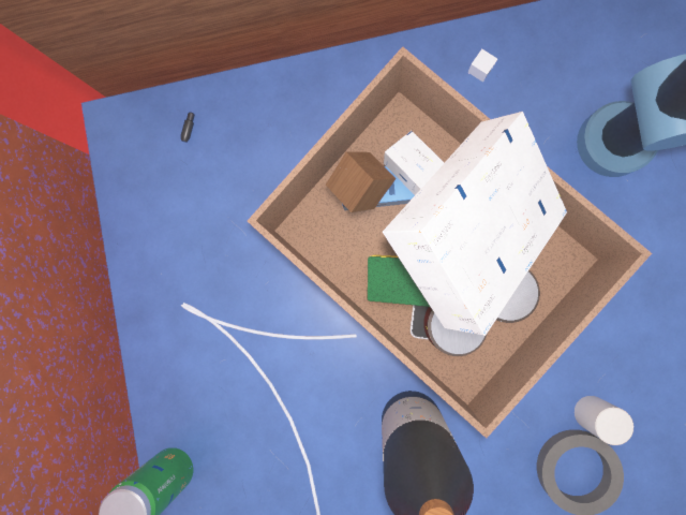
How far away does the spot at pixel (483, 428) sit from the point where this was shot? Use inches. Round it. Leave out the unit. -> 23
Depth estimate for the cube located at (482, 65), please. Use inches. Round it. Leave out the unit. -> 28
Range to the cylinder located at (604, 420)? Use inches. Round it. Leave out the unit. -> 25
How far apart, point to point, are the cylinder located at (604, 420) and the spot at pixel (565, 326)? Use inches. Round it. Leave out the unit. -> 5
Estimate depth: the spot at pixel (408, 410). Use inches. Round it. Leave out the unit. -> 24
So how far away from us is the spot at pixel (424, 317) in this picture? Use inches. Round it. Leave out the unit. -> 27
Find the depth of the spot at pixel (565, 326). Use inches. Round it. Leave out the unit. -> 24
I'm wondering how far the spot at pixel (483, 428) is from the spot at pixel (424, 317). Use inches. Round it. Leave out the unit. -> 7
